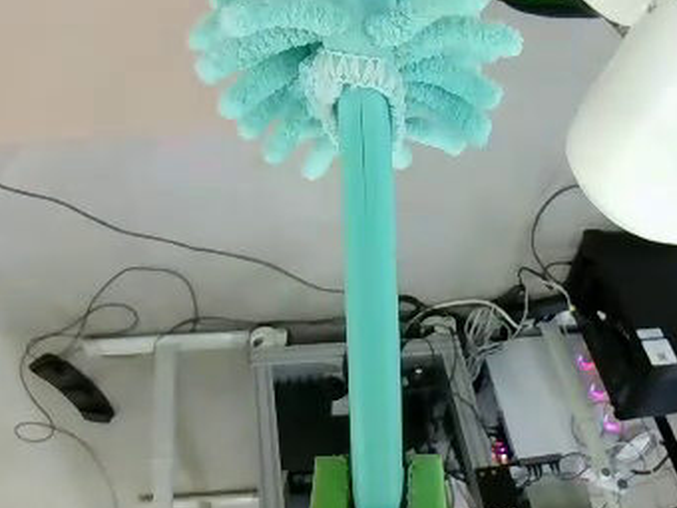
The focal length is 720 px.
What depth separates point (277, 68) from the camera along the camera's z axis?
0.138 meters

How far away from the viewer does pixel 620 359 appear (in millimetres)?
1713

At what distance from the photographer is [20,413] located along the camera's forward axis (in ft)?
7.337

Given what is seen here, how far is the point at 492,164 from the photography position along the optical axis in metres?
1.724

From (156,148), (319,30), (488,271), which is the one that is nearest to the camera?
(319,30)

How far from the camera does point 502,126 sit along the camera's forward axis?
1650mm

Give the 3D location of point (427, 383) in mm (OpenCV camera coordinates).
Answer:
(243, 354, 1946)

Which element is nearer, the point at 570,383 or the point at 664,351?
the point at 664,351

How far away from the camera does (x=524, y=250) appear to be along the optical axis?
194.1cm

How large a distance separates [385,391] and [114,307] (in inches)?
75.90

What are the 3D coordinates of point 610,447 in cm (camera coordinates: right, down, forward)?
(77.9, 55.0, 192.1)

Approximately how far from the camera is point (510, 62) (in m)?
1.537

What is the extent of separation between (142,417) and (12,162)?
106.3 centimetres

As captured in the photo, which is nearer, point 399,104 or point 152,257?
point 399,104

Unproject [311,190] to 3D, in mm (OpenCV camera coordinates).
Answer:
(-65, -155, 1746)

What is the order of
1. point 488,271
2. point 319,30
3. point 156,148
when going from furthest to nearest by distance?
point 488,271
point 156,148
point 319,30

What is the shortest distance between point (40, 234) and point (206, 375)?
27.93 inches

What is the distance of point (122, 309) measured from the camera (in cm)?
195.5

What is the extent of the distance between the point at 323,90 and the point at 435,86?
0.025 m

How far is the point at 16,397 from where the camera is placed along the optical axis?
2.171m

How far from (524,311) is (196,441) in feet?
3.957

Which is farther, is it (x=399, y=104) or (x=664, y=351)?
(x=664, y=351)

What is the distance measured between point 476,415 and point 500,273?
41.2 cm
